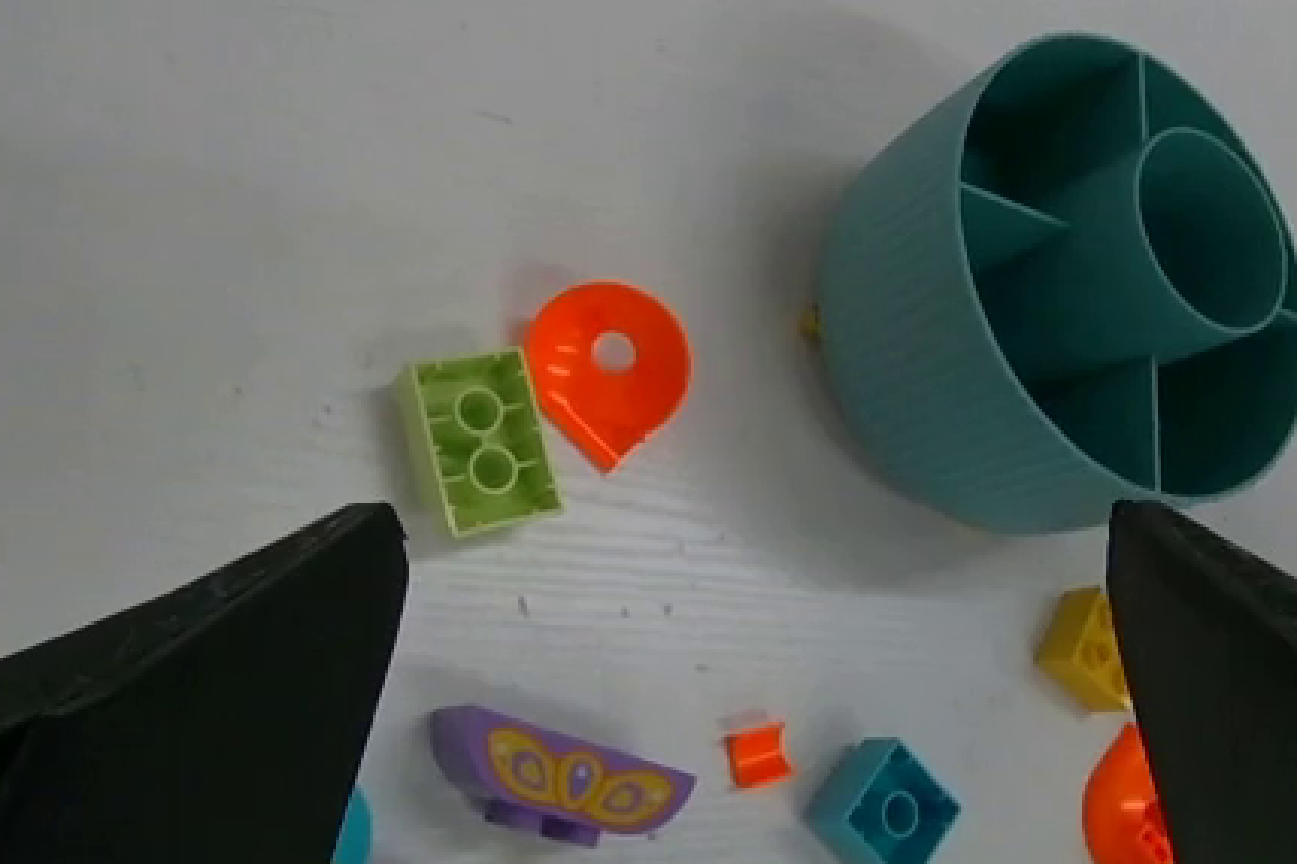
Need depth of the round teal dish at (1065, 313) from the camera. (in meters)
~0.350 m
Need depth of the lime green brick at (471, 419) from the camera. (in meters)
~0.323 m
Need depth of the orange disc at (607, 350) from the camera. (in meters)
~0.358 m
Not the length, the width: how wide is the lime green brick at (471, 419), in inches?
~1.4 in
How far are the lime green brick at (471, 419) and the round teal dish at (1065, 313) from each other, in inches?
~6.8 in
